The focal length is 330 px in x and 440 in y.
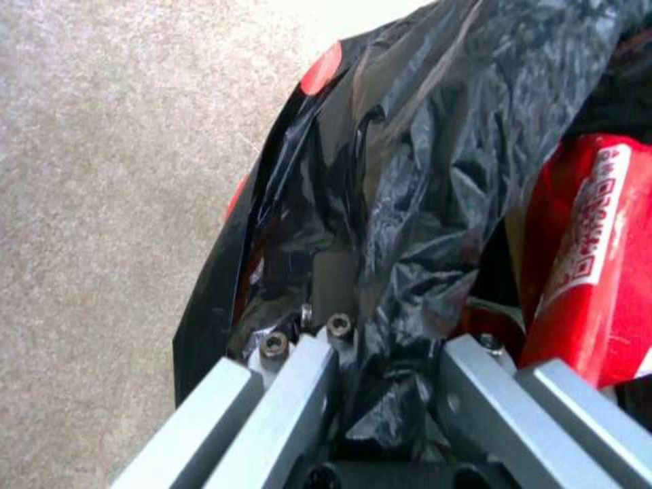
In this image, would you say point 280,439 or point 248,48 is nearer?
point 280,439

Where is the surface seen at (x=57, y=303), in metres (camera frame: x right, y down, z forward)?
(-0.242, 0.041, 0.296)

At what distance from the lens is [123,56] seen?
36.9 cm

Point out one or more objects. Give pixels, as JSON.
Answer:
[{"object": "bag", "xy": [408, 170]}]

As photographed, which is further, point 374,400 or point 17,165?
point 17,165

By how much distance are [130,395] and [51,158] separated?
189 mm

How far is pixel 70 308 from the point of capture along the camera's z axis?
0.299 m

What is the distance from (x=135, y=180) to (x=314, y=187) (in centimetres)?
29.3

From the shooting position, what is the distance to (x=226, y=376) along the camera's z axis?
8.5 centimetres

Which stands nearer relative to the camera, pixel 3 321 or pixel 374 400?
pixel 374 400

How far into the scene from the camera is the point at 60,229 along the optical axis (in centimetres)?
30.8

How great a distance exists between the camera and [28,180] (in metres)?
0.306

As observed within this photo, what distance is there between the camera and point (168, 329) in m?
0.330

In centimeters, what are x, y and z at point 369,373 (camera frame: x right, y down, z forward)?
(1.1, 2.5, 8.6)

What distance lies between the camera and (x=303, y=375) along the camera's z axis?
83 millimetres

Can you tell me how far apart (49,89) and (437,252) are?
1.337ft

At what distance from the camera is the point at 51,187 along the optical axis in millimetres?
313

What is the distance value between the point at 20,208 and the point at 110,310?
10.3 centimetres
